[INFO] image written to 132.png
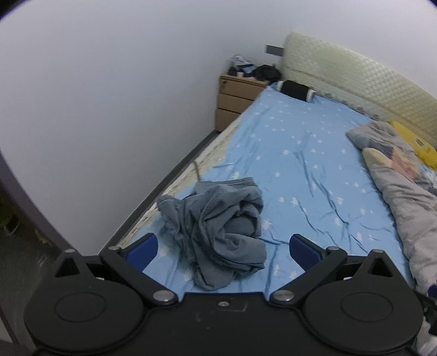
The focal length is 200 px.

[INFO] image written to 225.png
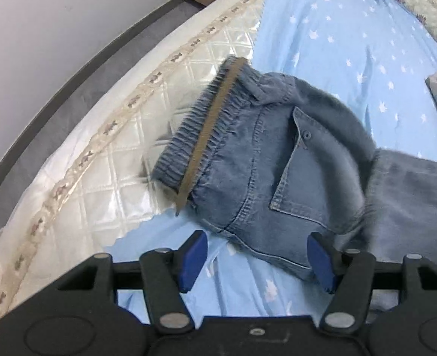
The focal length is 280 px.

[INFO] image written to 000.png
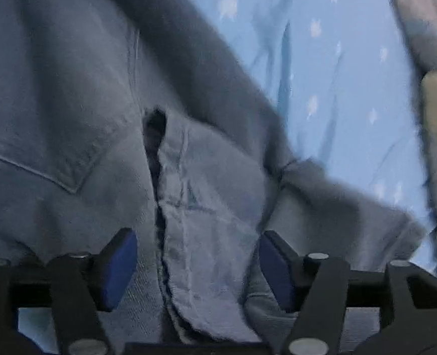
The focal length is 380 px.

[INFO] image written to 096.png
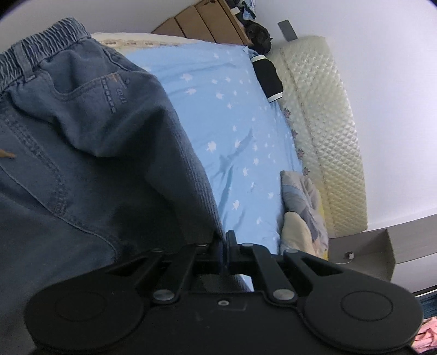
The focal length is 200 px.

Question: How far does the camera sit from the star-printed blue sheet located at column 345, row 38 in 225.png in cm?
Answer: 62.8 cm.

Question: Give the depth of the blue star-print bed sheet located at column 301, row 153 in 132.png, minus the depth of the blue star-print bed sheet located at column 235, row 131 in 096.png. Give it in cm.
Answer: 31.0 cm.

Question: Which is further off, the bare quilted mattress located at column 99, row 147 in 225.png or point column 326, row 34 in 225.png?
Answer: Point column 326, row 34 in 225.png.

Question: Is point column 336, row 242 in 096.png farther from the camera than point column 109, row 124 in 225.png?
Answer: Yes.

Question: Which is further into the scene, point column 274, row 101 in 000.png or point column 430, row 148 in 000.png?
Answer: Point column 430, row 148 in 000.png.

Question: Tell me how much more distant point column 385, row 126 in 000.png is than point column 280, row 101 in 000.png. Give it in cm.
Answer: 14.2 cm.

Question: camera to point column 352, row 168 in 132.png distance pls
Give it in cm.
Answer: 86.3 cm.

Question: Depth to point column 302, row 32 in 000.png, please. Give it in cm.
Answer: 46.3 cm.

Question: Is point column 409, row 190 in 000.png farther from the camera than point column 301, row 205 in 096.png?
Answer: No.

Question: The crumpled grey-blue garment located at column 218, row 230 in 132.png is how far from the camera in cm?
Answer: 43.3 cm.

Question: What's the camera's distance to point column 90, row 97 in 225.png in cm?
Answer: 95.9 cm.

